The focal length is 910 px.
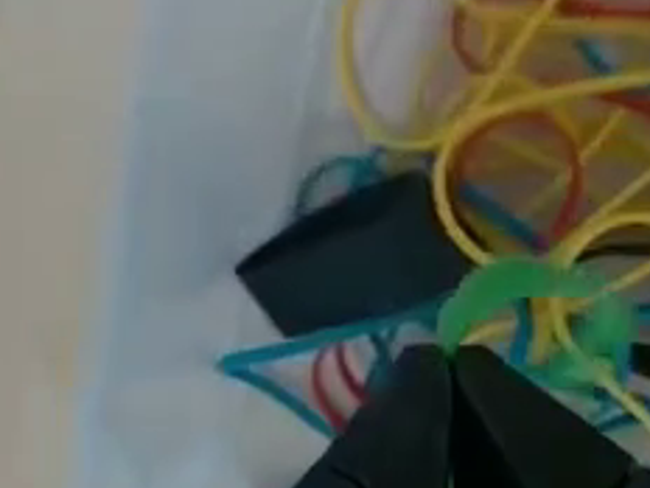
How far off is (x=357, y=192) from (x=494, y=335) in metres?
0.040

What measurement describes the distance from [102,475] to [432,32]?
0.446 feet

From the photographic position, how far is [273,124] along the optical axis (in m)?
0.206

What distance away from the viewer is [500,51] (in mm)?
190

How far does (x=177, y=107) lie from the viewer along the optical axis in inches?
8.24

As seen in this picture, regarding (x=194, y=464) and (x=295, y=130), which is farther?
(x=194, y=464)

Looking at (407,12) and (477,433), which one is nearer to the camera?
(477,433)

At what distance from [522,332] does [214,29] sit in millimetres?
95

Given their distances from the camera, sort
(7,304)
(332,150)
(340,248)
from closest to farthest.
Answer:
(340,248), (332,150), (7,304)

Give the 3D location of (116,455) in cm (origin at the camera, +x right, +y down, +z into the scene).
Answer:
(-5.2, 5.3, 22.9)

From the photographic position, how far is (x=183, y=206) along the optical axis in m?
0.214

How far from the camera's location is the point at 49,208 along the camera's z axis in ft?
0.718

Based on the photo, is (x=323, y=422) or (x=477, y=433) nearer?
(x=477, y=433)

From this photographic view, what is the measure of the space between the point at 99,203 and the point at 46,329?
3.5 centimetres

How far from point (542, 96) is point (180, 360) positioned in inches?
4.16

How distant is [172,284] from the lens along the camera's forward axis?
0.218 m

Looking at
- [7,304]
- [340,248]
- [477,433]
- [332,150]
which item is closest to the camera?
[477,433]

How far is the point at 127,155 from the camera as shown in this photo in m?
0.213

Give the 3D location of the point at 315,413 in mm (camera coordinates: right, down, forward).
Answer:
(-2, 40, 216)

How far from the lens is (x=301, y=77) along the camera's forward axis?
20.3 centimetres

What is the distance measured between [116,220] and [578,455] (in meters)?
0.160

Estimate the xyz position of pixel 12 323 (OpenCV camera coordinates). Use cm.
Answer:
(-7.8, 2.0, 22.6)

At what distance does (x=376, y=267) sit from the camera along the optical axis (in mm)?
176
